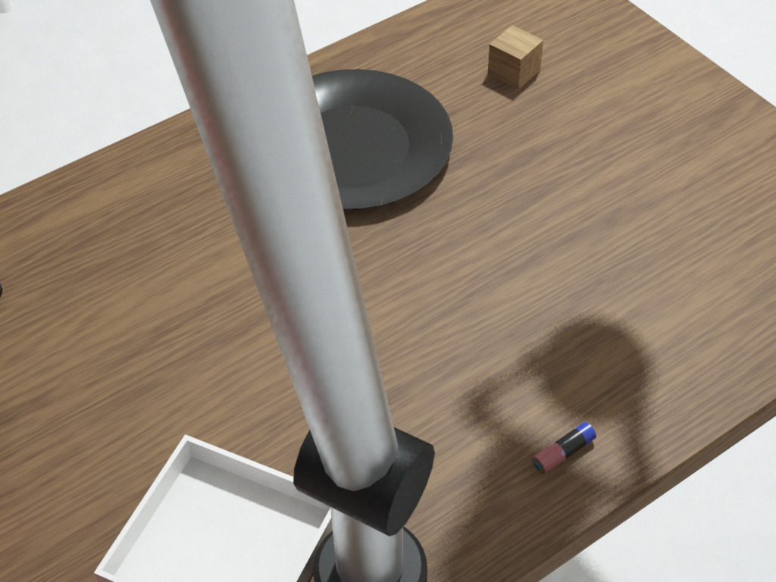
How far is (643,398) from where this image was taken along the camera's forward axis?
0.928 metres

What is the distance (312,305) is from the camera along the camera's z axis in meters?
0.513

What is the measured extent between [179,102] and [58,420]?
123.8 cm

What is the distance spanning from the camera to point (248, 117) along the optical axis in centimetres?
40.8

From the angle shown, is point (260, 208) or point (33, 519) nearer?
point (260, 208)

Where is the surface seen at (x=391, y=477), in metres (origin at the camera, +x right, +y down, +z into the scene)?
(0.002, 0.103, 0.680)

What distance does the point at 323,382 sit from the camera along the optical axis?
1.879 feet

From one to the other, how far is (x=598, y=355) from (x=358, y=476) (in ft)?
1.116

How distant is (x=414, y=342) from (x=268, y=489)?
17.0 cm

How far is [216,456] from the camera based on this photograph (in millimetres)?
880

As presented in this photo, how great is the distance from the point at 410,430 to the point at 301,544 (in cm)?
12.2

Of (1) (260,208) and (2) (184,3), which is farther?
(1) (260,208)

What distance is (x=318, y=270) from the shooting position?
495 mm

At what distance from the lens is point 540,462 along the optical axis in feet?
2.880

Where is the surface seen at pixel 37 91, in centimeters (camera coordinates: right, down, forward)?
(-59.9, -34.1, 210.9)

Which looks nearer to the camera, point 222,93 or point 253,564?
point 222,93

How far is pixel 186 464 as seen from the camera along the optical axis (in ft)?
2.932
